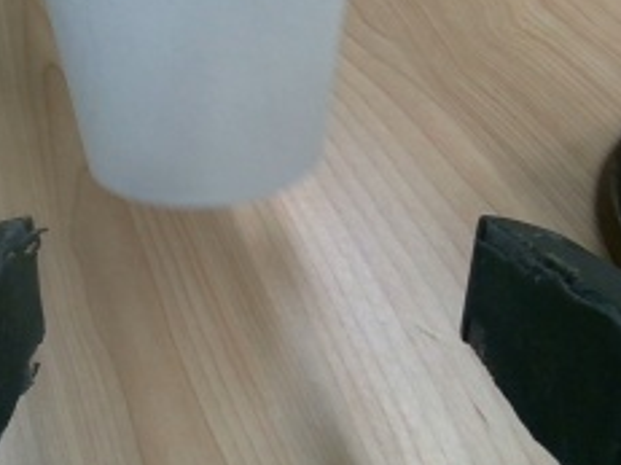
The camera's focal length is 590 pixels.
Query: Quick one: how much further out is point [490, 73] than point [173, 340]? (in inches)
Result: Around 2.2 inches.
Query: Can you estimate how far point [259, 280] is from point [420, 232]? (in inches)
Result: Around 2.1 inches.
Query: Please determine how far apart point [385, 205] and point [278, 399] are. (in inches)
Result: Around 2.9 inches.
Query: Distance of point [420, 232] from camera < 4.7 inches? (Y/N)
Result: N.
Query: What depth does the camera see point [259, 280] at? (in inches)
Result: Around 7.3 inches.
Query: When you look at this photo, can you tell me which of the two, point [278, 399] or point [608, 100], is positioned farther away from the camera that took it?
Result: Point [608, 100].
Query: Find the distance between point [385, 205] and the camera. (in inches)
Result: Around 7.9 inches.
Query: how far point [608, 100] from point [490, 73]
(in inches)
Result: Around 1.6 inches.
